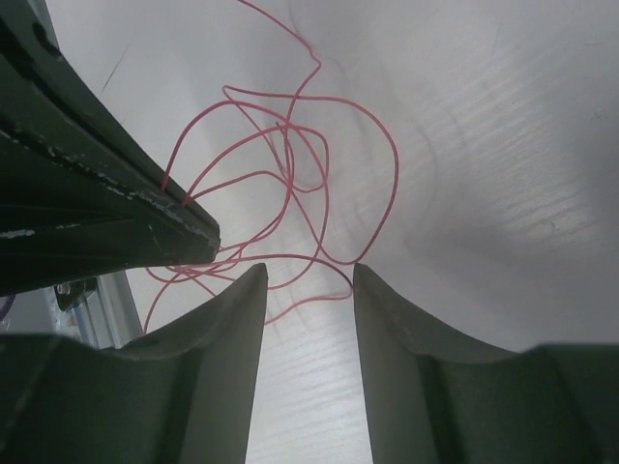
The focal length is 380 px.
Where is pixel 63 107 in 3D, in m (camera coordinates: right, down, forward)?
(-0.065, -0.032, 0.094)

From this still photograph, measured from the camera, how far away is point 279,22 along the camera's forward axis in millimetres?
191

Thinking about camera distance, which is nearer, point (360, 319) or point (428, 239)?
point (360, 319)

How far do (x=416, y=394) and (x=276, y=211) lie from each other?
0.148 metres

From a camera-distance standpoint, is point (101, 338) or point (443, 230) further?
point (101, 338)

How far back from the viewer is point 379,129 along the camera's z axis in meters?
0.164

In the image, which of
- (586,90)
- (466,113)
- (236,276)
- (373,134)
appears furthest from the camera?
(236,276)

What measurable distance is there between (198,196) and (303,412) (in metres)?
0.137

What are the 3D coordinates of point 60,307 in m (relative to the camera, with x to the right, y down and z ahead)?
(-0.248, 0.073, 0.356)

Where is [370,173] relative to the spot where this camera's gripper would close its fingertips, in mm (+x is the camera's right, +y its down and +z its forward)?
(26, -44, 18)

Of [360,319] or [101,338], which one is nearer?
[360,319]

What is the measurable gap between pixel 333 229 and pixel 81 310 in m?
0.293

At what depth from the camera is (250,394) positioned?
11.9 cm

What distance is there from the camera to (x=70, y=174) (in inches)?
3.88

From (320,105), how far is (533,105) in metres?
0.090

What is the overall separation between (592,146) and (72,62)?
0.389 m

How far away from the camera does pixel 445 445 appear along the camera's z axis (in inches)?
2.29

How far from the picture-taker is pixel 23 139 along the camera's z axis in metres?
0.087

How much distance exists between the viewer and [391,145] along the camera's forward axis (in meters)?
0.161

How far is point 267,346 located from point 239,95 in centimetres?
14.3

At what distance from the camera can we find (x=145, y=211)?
11.5 cm

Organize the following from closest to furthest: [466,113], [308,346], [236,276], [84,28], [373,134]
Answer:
[466,113], [373,134], [308,346], [236,276], [84,28]

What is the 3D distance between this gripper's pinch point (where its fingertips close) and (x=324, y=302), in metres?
0.041

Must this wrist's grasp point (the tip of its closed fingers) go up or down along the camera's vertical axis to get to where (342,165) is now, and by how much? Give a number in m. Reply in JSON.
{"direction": "up", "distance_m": 0.049}

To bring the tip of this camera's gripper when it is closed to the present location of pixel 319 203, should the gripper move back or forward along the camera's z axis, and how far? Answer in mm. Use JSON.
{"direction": "forward", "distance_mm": 35}

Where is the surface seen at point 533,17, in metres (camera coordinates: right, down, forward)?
(0.074, -0.074, 0.128)

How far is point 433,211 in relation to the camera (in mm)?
152
